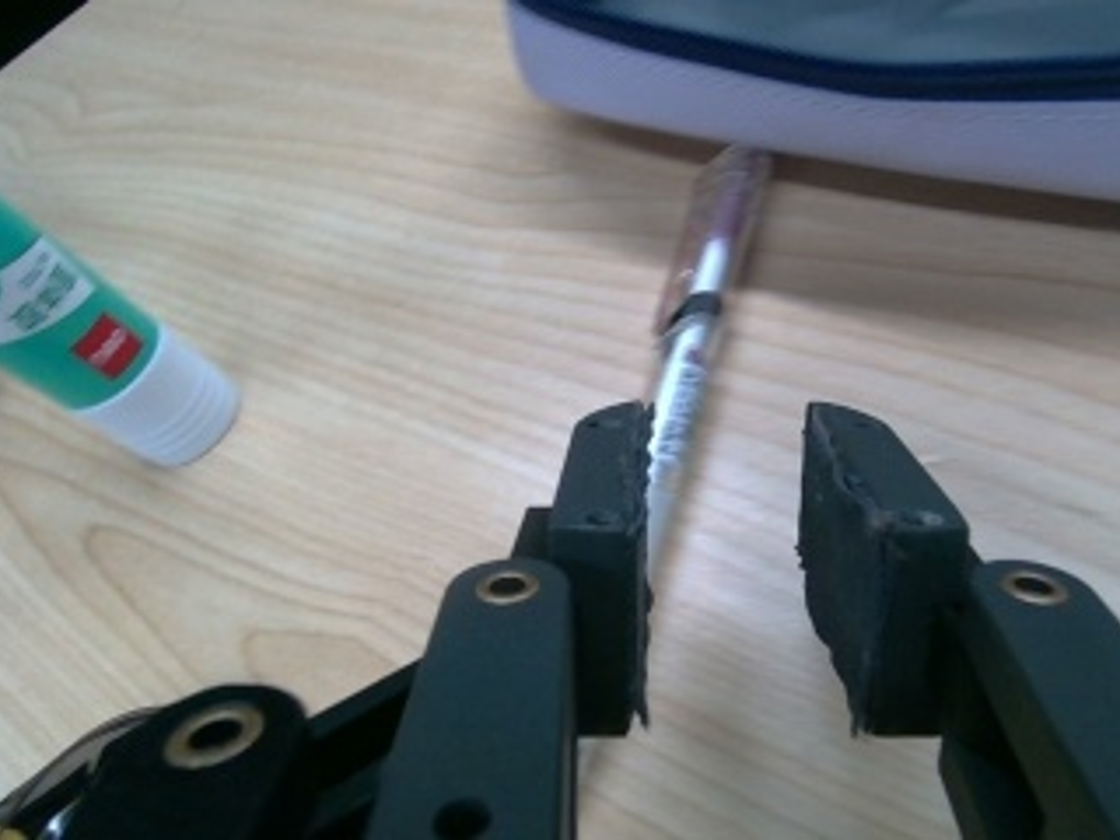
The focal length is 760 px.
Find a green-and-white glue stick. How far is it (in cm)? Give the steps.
Location: (64, 330)
Edge pixels: (8, 371), (90, 266)
Size in the image = sqrt((90 - 8)^2 + (371 - 266)^2) = 133 px
Physical size ≈ 2.5 cm
Depth = focal length * physical size / size in the image = 760 * 2.5 / 133 = 14.3 cm
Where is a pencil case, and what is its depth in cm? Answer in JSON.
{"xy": [974, 120], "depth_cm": 11.9}
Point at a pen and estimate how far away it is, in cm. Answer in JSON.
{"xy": [698, 316], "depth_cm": 15.5}
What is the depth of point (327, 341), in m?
0.187
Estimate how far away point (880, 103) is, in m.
0.123
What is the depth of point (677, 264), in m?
0.166
